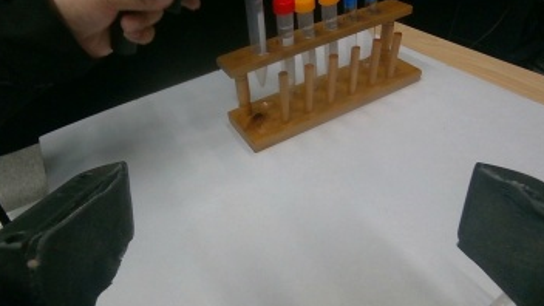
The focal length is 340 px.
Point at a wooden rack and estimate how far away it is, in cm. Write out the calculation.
Pixel: (271, 119)
Edges: (240, 103), (397, 50)
Size in the image = √((397 - 240)² + (103 - 50)²) = 166 px
True size ≈ 19.2 cm
Depth = focal length × true size / size in the image = 340 × 19.2 / 166 = 39.3 cm
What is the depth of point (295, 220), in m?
0.29
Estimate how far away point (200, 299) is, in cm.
24.7
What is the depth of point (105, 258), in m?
0.07
